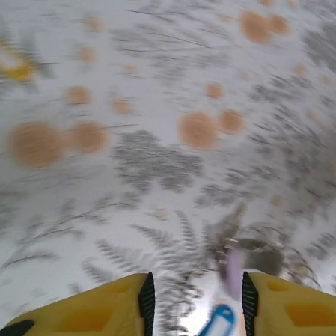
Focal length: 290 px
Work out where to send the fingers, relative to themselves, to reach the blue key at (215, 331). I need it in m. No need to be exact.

right by 0.02 metres, down by 0.16 metres, forward by 0.10 metres

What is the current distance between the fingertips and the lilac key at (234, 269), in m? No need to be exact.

0.19 metres

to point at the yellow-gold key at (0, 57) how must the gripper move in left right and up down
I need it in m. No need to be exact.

left by 0.16 metres, up by 0.06 metres

